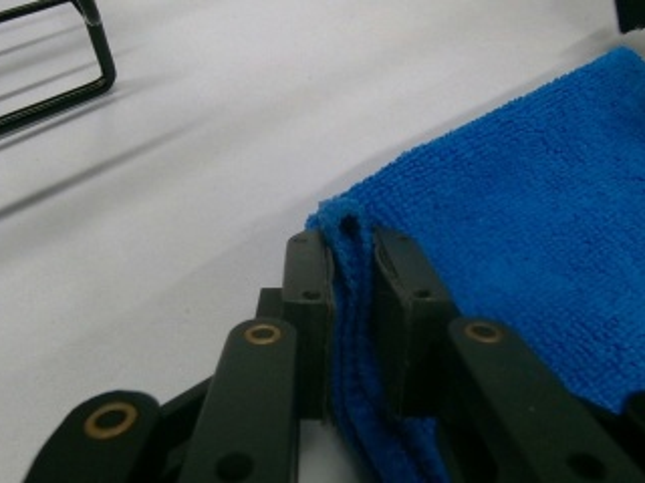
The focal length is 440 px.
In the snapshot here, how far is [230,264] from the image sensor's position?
11.5 cm

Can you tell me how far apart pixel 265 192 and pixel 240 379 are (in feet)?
0.250

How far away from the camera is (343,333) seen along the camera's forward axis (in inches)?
3.47

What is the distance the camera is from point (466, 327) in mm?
71

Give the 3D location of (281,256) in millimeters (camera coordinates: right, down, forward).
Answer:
(-11, 4, 118)

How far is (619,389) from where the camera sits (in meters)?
0.089

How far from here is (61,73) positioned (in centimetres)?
13.6

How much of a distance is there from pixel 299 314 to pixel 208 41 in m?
0.120

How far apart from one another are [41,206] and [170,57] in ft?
0.219

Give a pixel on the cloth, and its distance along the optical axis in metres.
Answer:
[571,220], 0.109 metres

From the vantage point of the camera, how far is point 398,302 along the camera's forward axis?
0.251 feet

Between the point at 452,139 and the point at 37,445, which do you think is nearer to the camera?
the point at 37,445

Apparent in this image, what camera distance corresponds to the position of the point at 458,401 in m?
0.067

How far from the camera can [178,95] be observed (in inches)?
5.47

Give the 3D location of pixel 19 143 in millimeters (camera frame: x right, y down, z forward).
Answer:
(-88, -28, 122)

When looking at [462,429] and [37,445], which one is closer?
[462,429]

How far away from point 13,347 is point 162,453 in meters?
0.065

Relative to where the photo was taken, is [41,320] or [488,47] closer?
[41,320]
